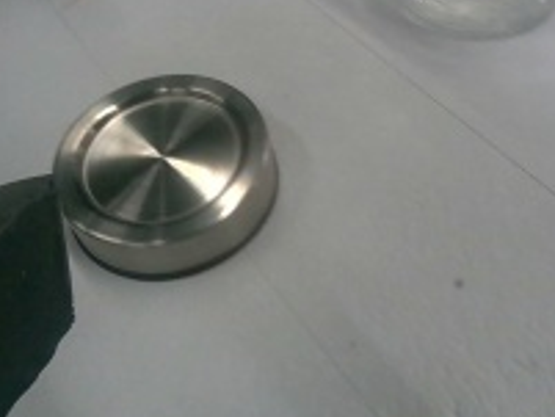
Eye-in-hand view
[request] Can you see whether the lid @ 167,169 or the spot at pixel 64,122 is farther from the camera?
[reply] the spot at pixel 64,122
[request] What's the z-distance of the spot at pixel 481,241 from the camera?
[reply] around 18.9 cm
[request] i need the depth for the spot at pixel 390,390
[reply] around 16.8 cm
